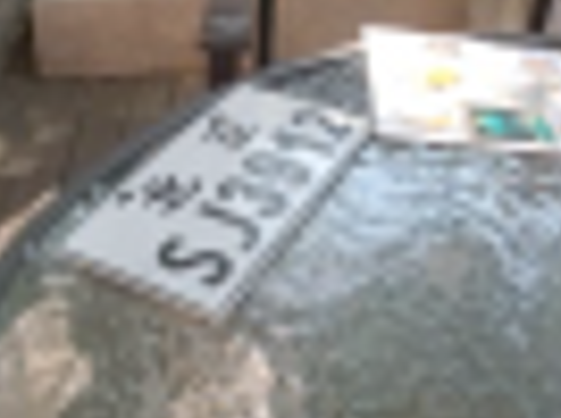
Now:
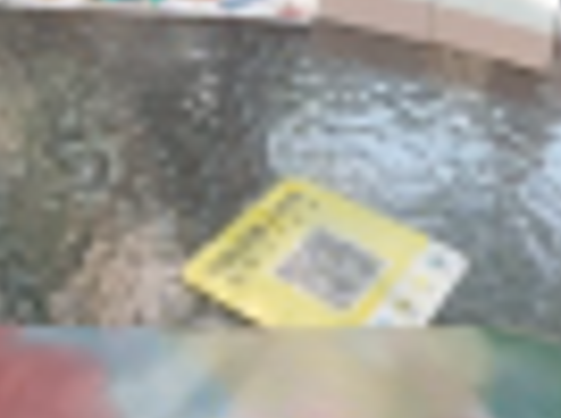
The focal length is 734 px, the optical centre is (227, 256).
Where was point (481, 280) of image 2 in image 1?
out of view
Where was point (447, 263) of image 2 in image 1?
out of view
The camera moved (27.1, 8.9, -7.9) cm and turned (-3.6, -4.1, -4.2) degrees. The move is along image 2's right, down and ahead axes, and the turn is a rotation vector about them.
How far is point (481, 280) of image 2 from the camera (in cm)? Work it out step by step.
Same point in image 1: out of view, so can't triangulate
Estimated depth ≈ 28.4 cm
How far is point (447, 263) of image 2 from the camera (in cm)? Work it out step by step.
Same point in image 1: out of view, so can't triangulate
Estimated depth ≈ 29.0 cm
